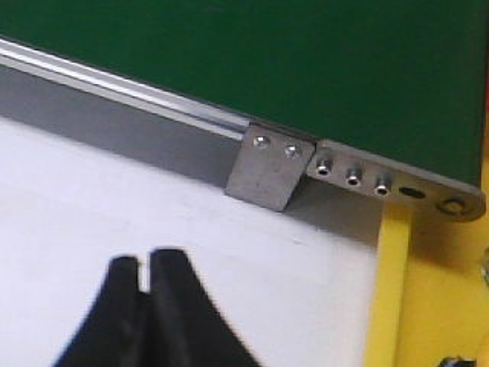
(1) How far laterally do the gripper fingers have to travel to be aligned with the yellow tray at 422,292 in millimeters? Use signs: + is right.
Solution: +138
